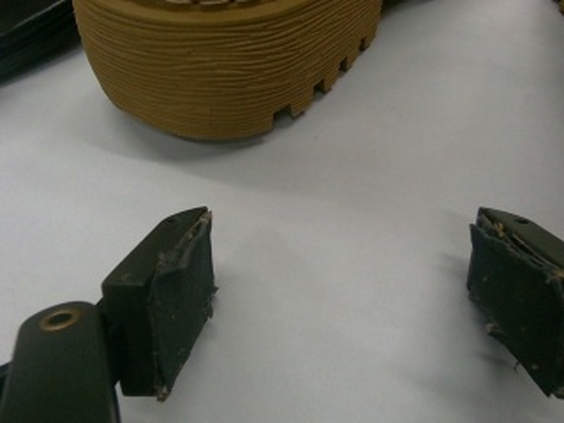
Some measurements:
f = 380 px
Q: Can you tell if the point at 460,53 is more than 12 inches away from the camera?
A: nope
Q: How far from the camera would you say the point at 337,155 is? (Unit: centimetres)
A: It's roughly 13.2 centimetres from the lens.
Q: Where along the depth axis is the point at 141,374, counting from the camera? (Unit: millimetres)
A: I'd say 66 millimetres.
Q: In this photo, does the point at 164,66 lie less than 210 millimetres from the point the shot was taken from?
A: yep
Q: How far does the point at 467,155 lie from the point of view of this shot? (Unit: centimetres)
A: 12.9 centimetres.
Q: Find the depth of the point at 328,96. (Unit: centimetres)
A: That's 15.0 centimetres.
